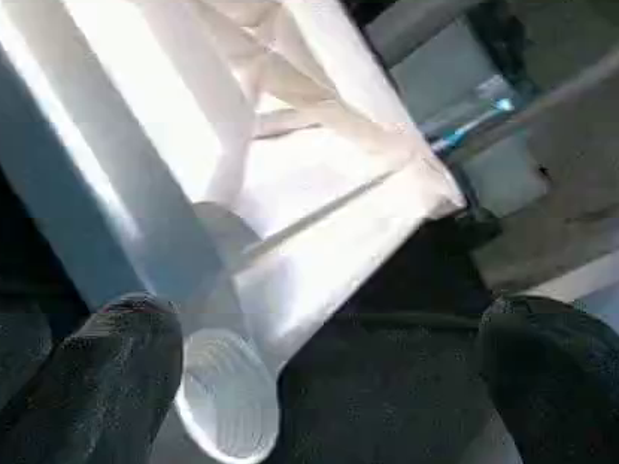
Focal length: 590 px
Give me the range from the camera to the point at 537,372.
That's 8.3 cm.

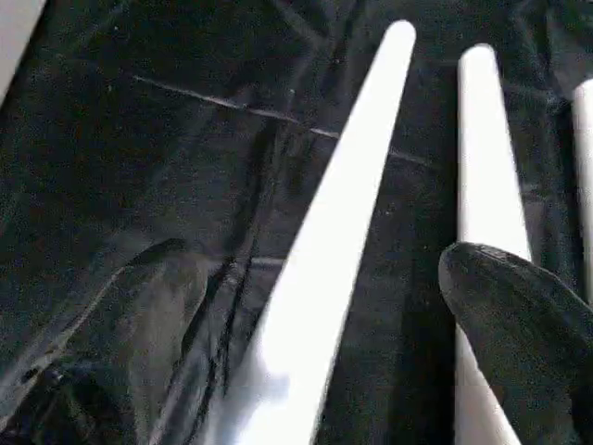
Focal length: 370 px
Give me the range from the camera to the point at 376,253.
That's 21.0 cm.

